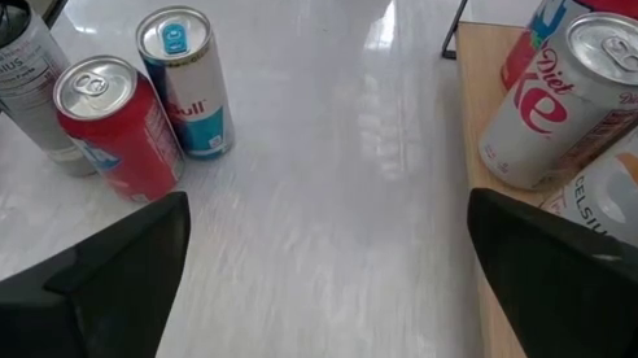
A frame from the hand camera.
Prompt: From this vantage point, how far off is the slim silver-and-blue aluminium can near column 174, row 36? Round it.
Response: About 28 cm.

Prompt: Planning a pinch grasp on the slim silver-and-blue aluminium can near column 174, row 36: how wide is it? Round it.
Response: About 5 cm.

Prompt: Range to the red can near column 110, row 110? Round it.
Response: About 26 cm.

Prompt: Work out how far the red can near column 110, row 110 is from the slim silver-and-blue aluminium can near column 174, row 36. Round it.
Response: About 6 cm.

